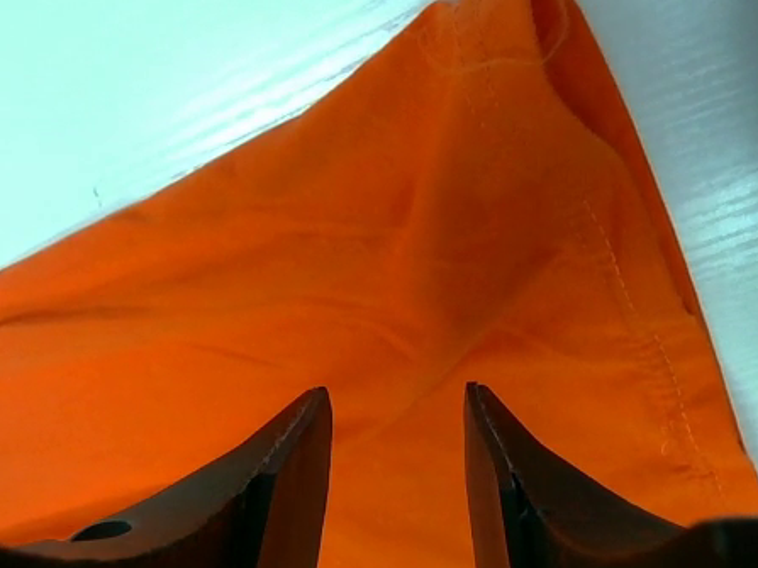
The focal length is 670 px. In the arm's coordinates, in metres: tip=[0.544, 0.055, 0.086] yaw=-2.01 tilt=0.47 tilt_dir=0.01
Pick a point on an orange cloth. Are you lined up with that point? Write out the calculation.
Orange cloth: at (453, 224)
Where the gripper would land: (440, 304)
Gap right in the picture ~ 0.004 m
Gap up in the picture ~ 0.025 m
Picture right, in the arm's axes = (cos(yaw), sin(yaw)) = (cos(-2.01), sin(-2.01)) = (-0.425, -0.905)
Picture up, in the arm's axes = (-sin(yaw), cos(yaw)) = (0.905, -0.425)
Move = gap right * picture right + gap up * picture up = 0.004 * (-0.425, -0.905) + 0.025 * (0.905, -0.425) = (0.021, -0.014) m
Goal = tip + move = (0.544, 0.055) + (0.021, -0.014) = (0.565, 0.041) m
Length of the move = sqrt(0.021**2 + (-0.014)**2) = 0.025 m
Lined up (within 0.02 m)? 0.025 >= 0.02, so no
